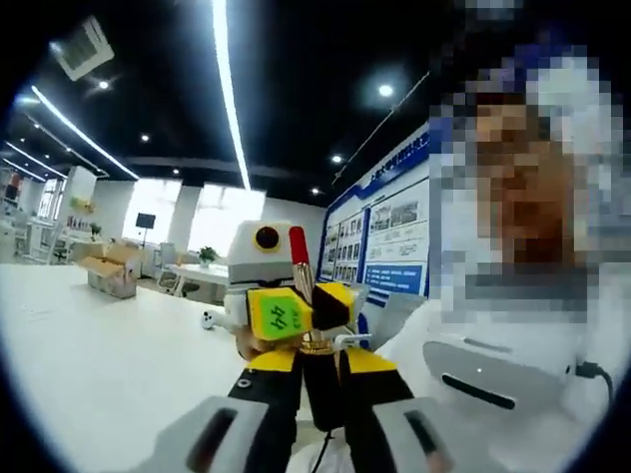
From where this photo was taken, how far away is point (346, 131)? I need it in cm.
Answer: about 290.7 centimetres
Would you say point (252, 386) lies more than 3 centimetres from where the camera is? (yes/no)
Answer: yes
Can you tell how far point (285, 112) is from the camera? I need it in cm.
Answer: about 263.4 centimetres
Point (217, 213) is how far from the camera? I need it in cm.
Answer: about 477.2 centimetres
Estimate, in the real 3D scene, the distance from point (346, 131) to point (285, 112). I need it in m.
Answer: about 0.967 metres
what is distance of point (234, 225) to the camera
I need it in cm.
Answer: about 483.2 centimetres
